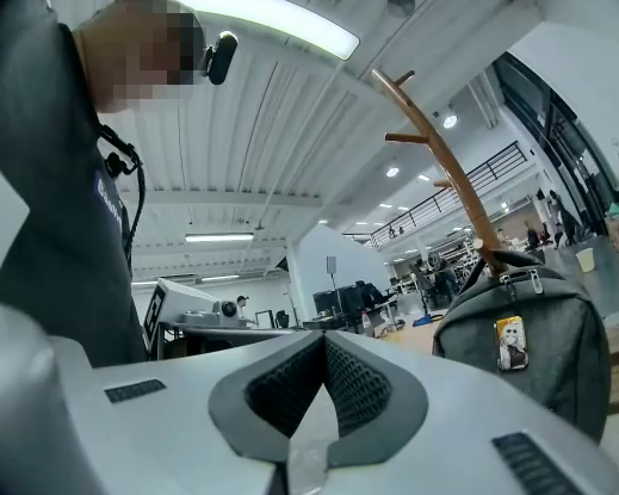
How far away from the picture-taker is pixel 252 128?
1.636m

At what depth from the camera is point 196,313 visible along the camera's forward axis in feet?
0.533

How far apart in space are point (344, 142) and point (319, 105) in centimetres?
63.6

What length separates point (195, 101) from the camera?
47.13 inches

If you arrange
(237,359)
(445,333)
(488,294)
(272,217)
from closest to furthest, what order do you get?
(237,359) → (488,294) → (445,333) → (272,217)

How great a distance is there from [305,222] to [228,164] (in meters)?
1.892

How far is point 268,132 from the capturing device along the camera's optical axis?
68.24 inches

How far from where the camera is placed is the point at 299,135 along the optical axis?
172.9cm

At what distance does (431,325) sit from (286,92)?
2.308 metres

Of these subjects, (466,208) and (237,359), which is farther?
(466,208)

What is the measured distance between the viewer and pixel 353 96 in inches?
57.27

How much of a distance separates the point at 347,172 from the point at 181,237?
10.691 feet

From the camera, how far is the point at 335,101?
1.509 m

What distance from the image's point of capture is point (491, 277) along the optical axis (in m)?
0.187

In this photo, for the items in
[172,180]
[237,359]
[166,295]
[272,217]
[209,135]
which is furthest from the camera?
[272,217]

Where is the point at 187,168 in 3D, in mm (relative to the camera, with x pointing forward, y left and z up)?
(1862, 1460, 924)

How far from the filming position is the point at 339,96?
1444mm

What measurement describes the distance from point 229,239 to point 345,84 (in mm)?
2695

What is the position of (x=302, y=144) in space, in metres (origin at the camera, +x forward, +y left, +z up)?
(1.991, 0.103, 1.224)

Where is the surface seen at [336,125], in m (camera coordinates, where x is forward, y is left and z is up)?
(1.796, -0.285, 1.381)

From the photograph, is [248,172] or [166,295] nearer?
[166,295]

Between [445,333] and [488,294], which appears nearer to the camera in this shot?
[488,294]

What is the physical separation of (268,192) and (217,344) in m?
2.768
